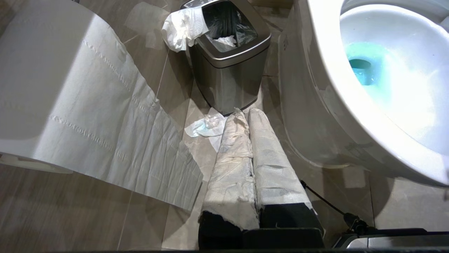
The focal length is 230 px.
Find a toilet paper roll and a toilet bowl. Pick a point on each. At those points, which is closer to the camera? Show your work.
Toilet paper roll: pixel (86, 123), depth ≈ 16.2 cm
Toilet bowl: pixel (363, 47), depth ≈ 58.3 cm
Comparison: 16.2 < 58.3
Closer: toilet paper roll
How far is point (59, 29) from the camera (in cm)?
14.7
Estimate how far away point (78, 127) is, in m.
0.156
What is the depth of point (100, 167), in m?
0.184
